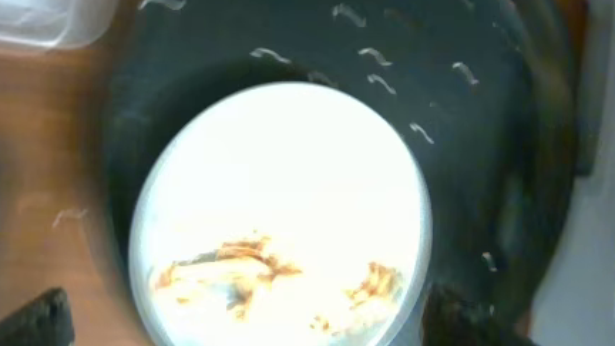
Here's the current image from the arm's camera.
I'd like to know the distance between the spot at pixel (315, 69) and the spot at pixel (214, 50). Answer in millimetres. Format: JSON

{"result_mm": 67}

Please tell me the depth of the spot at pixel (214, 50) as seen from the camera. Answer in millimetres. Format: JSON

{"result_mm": 265}

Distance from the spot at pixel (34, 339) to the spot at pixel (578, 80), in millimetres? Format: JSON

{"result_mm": 434}

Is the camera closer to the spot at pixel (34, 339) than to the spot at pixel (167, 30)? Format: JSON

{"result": true}

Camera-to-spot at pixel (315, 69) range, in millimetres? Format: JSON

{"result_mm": 296}

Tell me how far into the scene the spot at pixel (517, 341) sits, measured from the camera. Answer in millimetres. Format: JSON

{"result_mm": 75}

